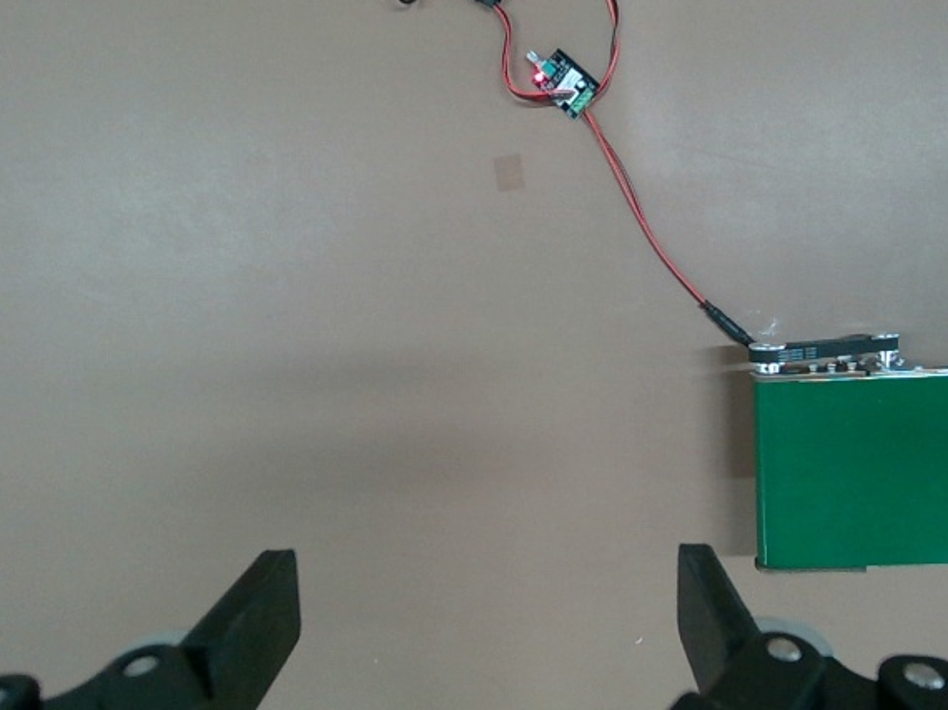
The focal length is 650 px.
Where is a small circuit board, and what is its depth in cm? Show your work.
Position in the image: (557, 77)
Edge pixels: (534, 52), (588, 104)
Span in pixels = sqrt((588 - 534)**2 + (104 - 52)**2) = 75 px
Physical span ~ 6.4 cm
Distance from the camera = focal length * physical span / span in pixels = 650 * 6.4 / 75 = 55.5 cm
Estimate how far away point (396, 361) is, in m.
0.578
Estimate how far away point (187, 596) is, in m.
0.617
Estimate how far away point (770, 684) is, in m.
0.096
